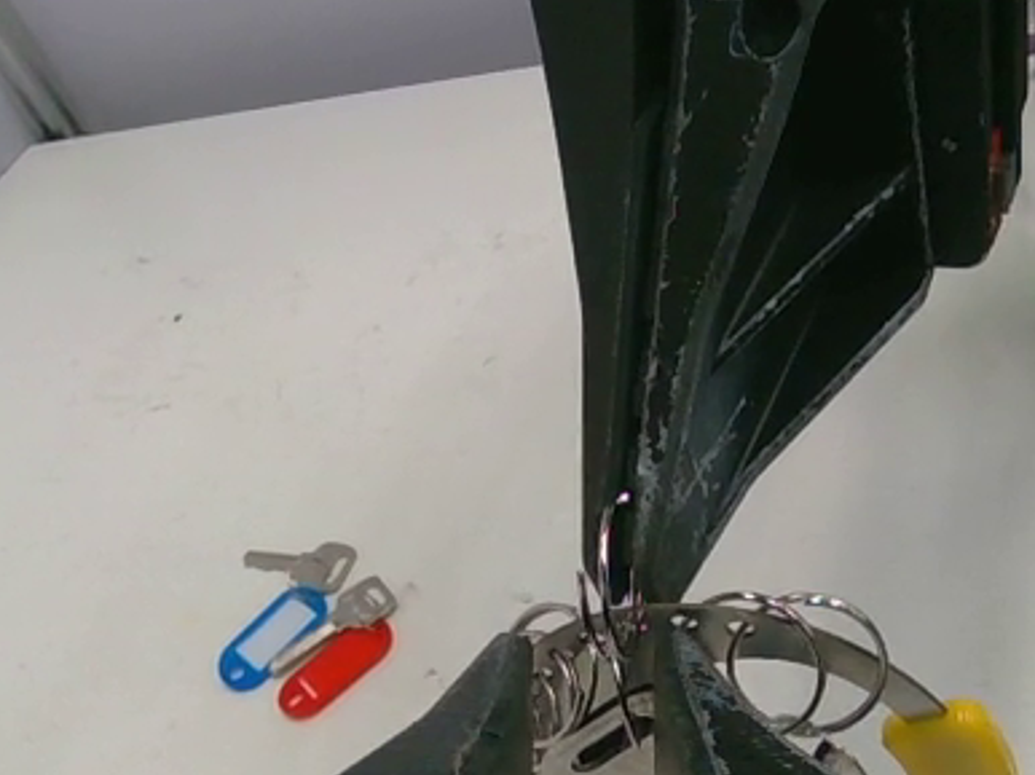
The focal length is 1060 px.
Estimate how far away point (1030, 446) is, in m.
0.37
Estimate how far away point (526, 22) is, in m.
0.69
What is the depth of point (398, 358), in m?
0.50
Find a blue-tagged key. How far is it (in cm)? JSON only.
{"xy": [293, 612], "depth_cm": 40.7}
